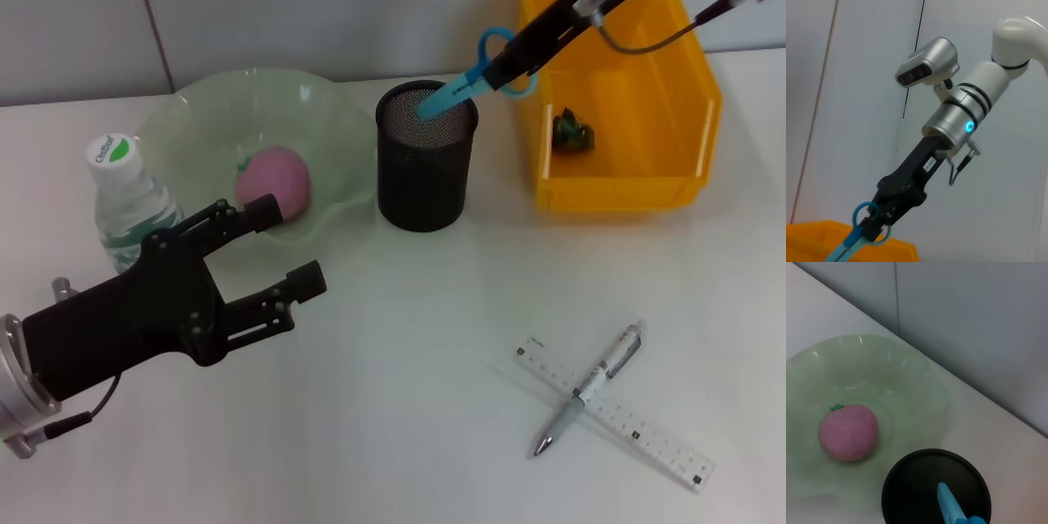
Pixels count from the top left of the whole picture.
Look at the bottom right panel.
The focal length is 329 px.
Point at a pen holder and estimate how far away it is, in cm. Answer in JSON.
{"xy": [919, 491], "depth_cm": 26.5}
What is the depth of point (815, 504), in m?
0.359
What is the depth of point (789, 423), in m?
0.392
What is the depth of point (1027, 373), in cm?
35.8
